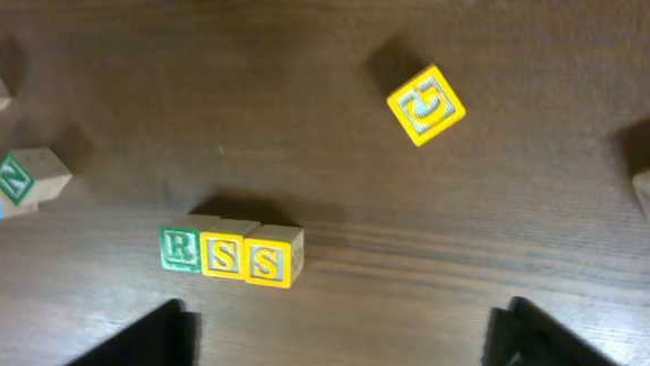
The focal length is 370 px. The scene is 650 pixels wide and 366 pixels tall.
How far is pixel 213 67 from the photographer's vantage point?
0.799ft

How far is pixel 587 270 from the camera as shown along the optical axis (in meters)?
0.216

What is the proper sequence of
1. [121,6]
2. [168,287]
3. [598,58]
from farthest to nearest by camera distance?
[168,287]
[121,6]
[598,58]

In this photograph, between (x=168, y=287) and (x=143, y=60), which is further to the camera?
(x=168, y=287)

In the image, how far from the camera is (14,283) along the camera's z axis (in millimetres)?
320

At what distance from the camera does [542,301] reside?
0.224 metres

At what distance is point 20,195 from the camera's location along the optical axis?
0.261 meters

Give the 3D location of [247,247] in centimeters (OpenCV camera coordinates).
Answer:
(-4.9, 4.1, 22.8)

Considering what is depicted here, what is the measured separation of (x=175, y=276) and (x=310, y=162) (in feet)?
0.470

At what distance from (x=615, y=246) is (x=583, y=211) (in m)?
0.028

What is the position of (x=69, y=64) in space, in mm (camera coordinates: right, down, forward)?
(-190, -88, 268)

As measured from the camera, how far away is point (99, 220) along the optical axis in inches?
11.31

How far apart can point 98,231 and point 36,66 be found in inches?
5.27

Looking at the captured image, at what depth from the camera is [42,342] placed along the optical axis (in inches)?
12.88

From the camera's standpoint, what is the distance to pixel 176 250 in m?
0.240

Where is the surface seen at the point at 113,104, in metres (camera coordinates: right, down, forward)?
(-0.155, -0.057, 0.265)

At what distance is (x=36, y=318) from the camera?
32.3 centimetres

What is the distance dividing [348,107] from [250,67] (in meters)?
0.070

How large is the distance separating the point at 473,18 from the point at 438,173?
0.090 meters

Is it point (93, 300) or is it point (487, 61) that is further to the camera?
point (93, 300)

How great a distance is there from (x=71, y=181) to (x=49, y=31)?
112mm

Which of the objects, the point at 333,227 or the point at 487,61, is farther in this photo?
the point at 333,227

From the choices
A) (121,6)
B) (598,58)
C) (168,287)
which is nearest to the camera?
(598,58)
